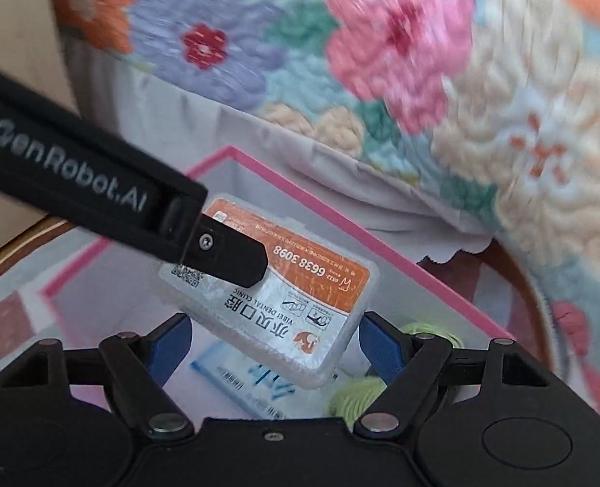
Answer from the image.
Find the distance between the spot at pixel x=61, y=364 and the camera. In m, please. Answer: 0.067 m.
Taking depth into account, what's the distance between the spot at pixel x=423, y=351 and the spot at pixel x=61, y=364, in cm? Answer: 8.9 cm.
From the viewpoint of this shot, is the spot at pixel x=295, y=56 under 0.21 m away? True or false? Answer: False.
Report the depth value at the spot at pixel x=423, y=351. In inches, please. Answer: 3.4 in.
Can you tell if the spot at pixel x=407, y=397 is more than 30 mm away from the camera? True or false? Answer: True.
